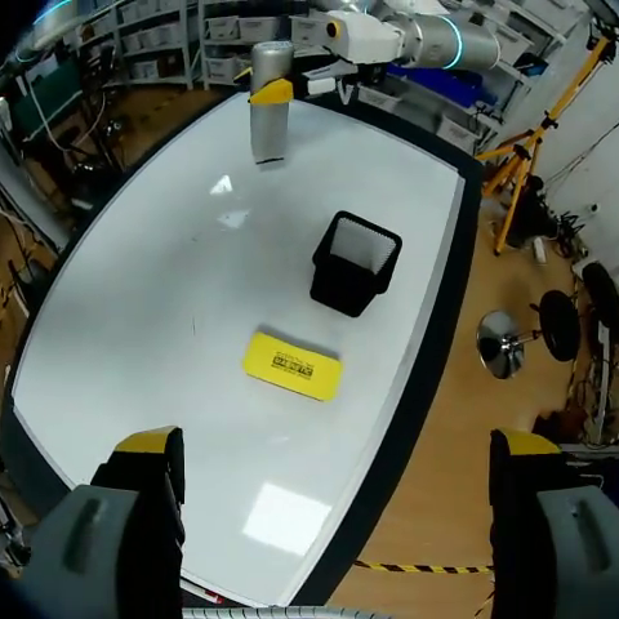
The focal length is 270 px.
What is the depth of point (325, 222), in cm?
39.4
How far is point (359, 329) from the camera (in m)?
0.352
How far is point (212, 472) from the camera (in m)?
0.264
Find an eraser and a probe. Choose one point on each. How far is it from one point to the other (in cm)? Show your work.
Eraser: pixel (290, 363), depth ≈ 29.7 cm
Probe: pixel (268, 133), depth ≈ 29.5 cm
Gap across the image ≈ 29.8 cm
Depth gap = 29.7 - 29.5 = 0.2 cm
Distance = √(gap across the image² + depth gap²) = √(29.8² + 0.2²) = 29.8 cm
